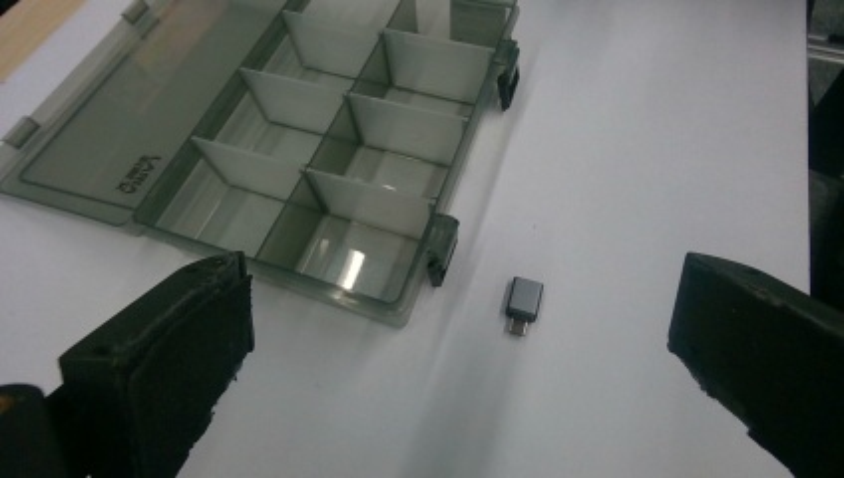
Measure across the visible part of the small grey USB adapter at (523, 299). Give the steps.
Physical size ≈ 2.5 cm
Edges: (517, 333), (528, 280)
Apparent size = √((528 - 517)² + (333 - 280)²) = 54 px
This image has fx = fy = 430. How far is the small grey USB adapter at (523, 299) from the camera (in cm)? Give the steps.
Distance = focal length · physical size / apparent size = 430 · 2.5 / 54 = 19.9 cm
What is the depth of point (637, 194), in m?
0.23
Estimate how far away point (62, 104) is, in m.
0.28
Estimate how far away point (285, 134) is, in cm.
26.2
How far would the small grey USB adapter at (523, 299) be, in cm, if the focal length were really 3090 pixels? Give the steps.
Distance = focal length · physical size / apparent size = 3090 · 2.5 / 54 = 143.1 cm
